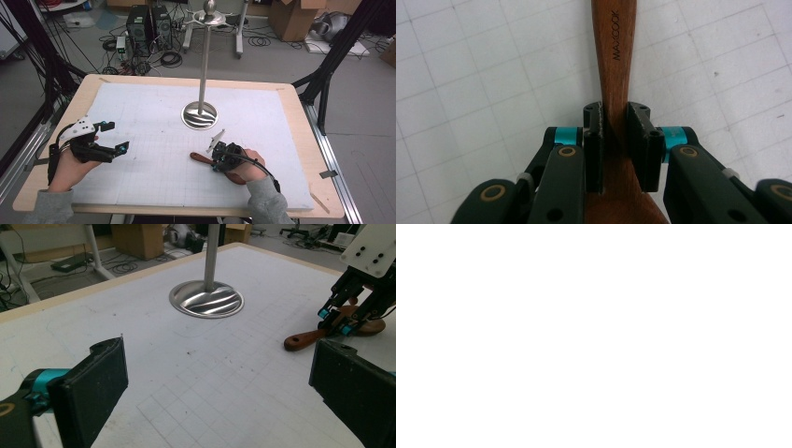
### What's the camera's distance to the spoon at (613, 56)?
9.1 cm

### What's the distance to the point at (689, 52) from the camera position?
11.5 cm

### depth of the point at (647, 10)
11.6 cm

### How far does the point at (771, 79) lie from the point of view of this shot?
11.7 cm

